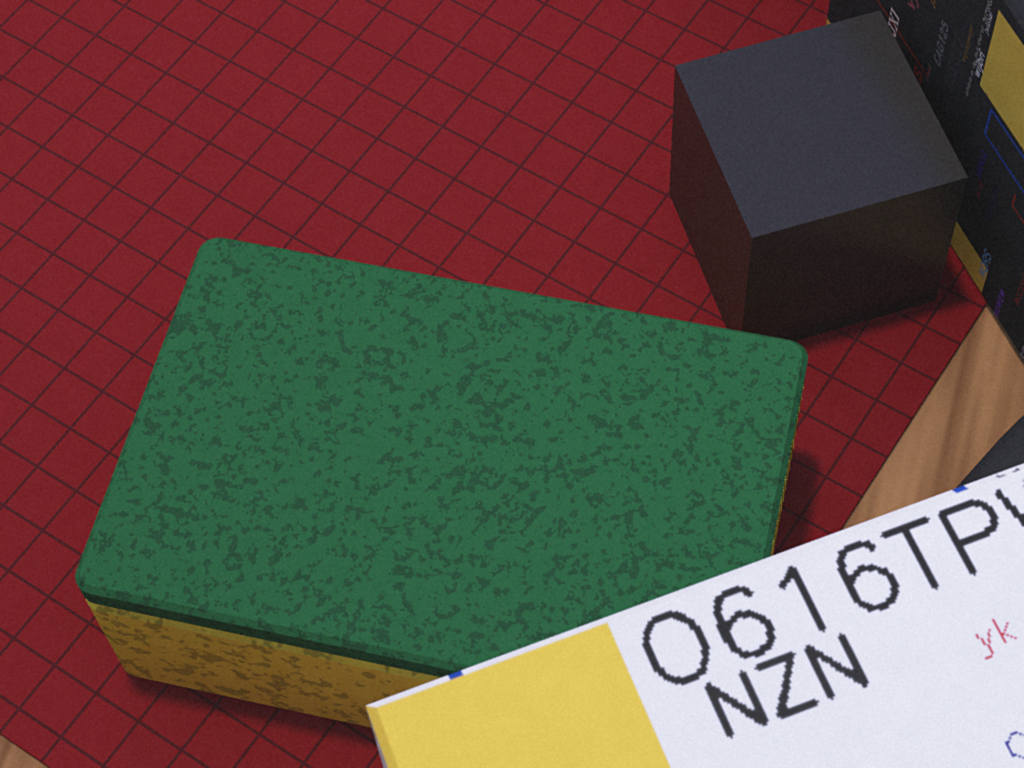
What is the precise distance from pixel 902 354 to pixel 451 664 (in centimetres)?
11.8

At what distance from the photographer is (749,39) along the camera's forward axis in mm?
415

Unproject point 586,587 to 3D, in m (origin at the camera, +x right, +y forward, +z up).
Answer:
(0.012, 0.313, -0.032)

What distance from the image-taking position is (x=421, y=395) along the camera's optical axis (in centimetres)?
33.1

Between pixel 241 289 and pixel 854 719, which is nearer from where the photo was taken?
pixel 854 719

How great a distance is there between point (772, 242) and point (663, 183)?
5.6 cm

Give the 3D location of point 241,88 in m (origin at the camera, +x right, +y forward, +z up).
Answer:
(-0.056, 0.414, 0.061)

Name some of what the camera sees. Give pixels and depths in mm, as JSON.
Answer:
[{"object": "block", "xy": [813, 179], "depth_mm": 348}]

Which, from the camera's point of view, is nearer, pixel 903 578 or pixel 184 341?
pixel 903 578

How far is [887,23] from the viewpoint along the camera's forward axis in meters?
0.378

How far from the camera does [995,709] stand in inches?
6.58

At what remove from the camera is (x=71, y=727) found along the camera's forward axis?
13.58 inches

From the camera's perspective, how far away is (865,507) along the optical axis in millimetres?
361

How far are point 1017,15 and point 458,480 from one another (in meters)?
0.119

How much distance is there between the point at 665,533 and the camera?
31.7 cm

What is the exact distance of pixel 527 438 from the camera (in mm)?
326

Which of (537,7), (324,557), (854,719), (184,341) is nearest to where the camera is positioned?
(854,719)

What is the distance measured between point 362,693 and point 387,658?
0.019 metres
